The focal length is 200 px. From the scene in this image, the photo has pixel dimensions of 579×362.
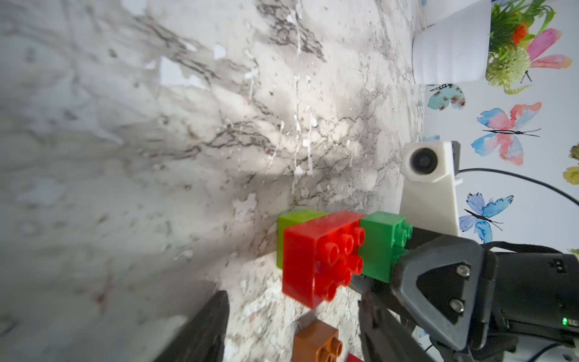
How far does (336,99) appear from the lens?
17.5 centimetres

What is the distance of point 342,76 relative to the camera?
0.182 meters

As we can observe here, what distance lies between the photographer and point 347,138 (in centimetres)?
19.4

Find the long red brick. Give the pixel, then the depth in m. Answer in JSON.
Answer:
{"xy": [315, 260], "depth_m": 0.089}

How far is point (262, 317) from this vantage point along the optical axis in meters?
0.116

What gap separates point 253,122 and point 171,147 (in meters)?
0.043

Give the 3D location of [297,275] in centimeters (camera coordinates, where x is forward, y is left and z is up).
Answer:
(9.4, -0.3, -3.9)

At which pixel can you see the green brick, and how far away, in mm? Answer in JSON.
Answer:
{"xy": [382, 245], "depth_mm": 114}

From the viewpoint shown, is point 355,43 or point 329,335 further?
point 355,43

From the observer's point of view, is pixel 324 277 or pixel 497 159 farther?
pixel 497 159

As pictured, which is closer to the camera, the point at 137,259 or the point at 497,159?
the point at 137,259

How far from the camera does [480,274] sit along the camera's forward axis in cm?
13.6

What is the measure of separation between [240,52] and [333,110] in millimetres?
93

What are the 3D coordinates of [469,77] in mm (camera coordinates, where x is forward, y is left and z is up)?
(384, -337, 190)

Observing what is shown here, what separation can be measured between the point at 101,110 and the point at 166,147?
0.065 ft

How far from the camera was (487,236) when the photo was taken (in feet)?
1.834

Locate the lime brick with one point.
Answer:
(297, 219)

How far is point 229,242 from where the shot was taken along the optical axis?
9.8cm

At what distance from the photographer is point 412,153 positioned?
0.542ft

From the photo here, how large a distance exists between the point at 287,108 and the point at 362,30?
0.160 m
